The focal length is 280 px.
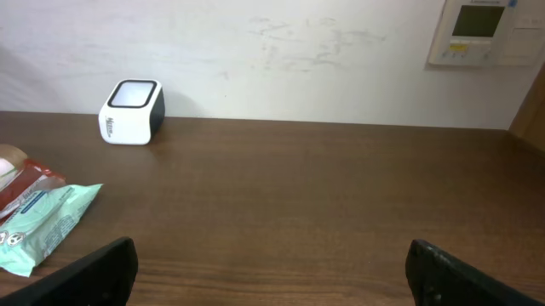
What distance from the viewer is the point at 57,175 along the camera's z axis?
37.0cm

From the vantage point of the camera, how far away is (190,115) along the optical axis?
629 mm

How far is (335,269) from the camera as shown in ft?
0.954

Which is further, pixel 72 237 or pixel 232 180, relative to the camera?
pixel 232 180

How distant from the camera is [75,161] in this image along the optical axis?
0.454 m

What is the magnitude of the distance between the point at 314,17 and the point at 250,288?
48.7cm

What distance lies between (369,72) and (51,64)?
67.1 cm

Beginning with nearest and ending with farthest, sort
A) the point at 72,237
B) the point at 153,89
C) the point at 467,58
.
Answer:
the point at 72,237 < the point at 153,89 < the point at 467,58

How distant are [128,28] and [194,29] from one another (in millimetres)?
131

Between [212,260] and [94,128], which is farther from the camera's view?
[94,128]

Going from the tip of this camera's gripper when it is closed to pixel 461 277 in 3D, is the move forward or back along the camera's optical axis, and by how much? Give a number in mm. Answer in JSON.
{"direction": "back", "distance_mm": 26}

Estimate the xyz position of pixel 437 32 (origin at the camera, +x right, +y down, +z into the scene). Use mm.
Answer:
(333, -238, 545)

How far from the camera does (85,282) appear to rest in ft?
0.230

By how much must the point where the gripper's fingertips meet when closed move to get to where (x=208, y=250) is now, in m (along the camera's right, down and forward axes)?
(-0.068, 0.075, 0.212)

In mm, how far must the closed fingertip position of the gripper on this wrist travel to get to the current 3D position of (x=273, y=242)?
236

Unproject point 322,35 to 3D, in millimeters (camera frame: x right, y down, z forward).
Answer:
(104, -233, 549)

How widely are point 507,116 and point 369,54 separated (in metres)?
0.367

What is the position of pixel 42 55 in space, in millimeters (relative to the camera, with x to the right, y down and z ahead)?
(-473, -200, 568)

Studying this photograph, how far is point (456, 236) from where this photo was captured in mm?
340

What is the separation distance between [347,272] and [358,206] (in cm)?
11.4

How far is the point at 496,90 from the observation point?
0.602 m

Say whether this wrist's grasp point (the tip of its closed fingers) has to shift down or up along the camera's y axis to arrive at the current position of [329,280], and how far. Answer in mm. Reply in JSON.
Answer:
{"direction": "down", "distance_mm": 95}

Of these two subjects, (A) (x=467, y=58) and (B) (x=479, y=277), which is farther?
(A) (x=467, y=58)

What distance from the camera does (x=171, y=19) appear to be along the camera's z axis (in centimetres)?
53.5

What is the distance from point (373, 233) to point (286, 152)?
21.8 cm

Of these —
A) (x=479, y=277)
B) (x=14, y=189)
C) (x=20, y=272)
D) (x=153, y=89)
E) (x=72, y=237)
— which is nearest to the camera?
(x=479, y=277)

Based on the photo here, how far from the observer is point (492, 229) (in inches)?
13.99
